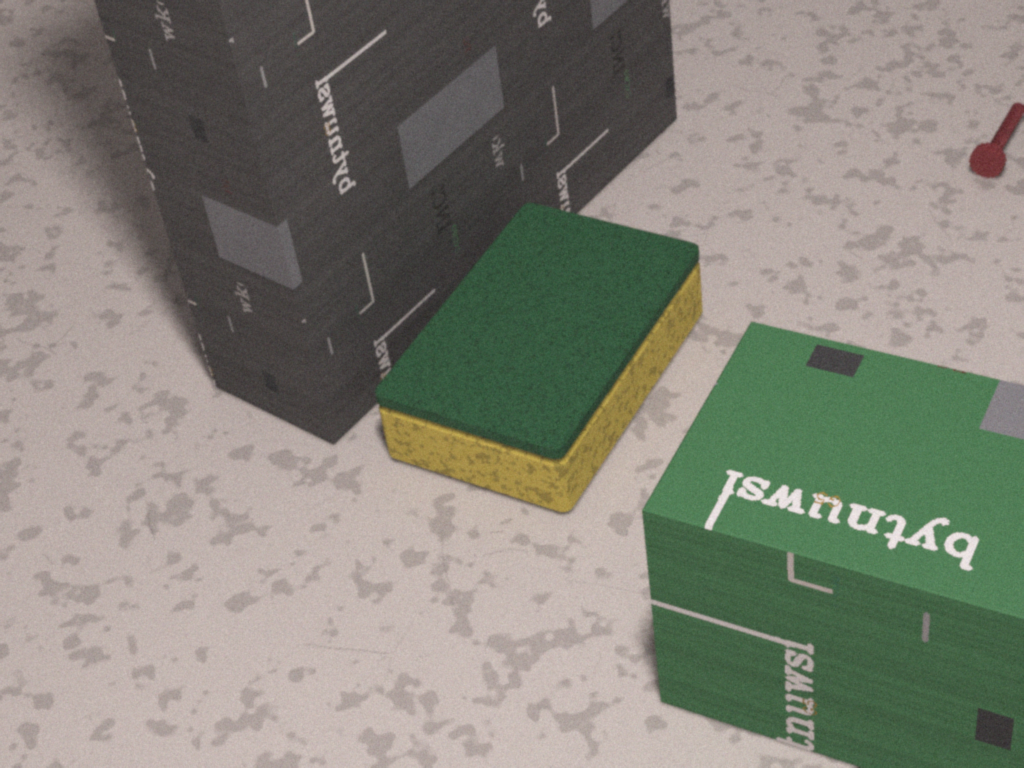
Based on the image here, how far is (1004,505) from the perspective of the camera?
16.79 inches

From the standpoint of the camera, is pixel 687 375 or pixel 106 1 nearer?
pixel 106 1

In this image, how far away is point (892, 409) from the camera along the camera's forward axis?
45.3cm

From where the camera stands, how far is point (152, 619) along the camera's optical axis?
53.4 centimetres

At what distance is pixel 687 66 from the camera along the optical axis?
2.312 ft

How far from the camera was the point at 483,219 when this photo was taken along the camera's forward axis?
1.967ft

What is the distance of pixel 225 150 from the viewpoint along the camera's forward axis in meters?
0.508

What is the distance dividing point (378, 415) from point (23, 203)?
7.56 inches

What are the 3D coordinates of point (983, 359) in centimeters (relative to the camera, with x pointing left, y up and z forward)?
(-14.6, 0.8, 57.2)

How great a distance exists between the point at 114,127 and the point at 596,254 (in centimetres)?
23.5

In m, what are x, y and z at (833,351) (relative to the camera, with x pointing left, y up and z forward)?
(-0.082, 0.008, 0.470)

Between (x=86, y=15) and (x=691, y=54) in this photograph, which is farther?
(x=86, y=15)

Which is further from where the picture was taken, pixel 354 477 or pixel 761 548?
pixel 354 477

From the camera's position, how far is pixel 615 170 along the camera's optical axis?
0.657 meters

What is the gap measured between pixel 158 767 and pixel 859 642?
7.55 inches

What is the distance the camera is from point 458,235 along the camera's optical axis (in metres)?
0.591

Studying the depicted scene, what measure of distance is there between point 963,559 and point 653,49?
0.285 metres

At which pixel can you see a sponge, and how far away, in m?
[542,355], 0.553 m
